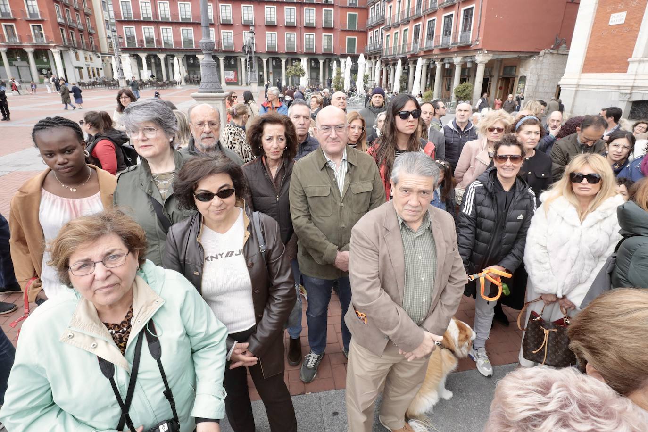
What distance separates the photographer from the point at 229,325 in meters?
1.99

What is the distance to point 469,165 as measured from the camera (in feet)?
13.8

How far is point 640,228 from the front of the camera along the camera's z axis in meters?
1.79

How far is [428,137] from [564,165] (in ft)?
6.26

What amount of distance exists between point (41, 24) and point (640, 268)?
56.0 meters

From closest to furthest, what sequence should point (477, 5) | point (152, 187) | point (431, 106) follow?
point (152, 187) → point (431, 106) → point (477, 5)

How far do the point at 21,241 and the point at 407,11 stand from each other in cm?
3743

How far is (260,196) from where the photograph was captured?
284cm

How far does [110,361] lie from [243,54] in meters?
51.6

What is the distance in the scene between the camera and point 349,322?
223cm

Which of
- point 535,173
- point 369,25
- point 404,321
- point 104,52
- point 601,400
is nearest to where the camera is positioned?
point 601,400

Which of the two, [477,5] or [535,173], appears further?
[477,5]

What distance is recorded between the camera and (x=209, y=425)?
5.17 ft

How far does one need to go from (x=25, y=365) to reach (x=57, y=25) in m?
55.6

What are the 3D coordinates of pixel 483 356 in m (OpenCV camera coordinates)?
(1.45, 1.28, 3.00)

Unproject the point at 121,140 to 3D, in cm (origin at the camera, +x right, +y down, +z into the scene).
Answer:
(-245, -92, 400)

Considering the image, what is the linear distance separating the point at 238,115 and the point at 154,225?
420 centimetres

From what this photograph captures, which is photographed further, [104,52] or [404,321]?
[104,52]

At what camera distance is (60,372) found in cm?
128

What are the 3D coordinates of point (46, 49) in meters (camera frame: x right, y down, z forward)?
(-33.88, -20.33, 40.25)

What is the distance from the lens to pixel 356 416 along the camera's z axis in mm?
2143

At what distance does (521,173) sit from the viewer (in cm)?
372
